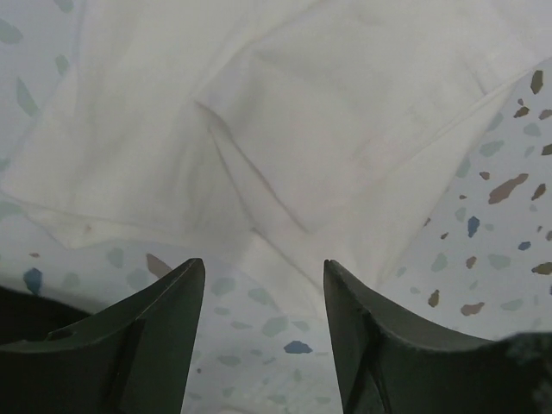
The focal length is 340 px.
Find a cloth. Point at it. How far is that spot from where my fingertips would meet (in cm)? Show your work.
Where the fingertips would meet: pixel (262, 265), depth ≈ 14.8 cm
Cloth: pixel (178, 138), depth ≈ 19.1 cm
Forward = object depth - fingertip depth = 19.1 - 14.8 = 4.3 cm
Right of the fingertips ≈ -5.0 cm
Down from the fingertips ≈ -6.5 cm
Distance = sqrt(forward^2 + right^2 + down^2) = sqrt(4.3^2 + (-5.0)^2 + (-6.5)^2) = 9.3 cm
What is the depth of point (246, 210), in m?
0.209
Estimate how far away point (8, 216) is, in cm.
19.4
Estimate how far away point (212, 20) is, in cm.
17.3
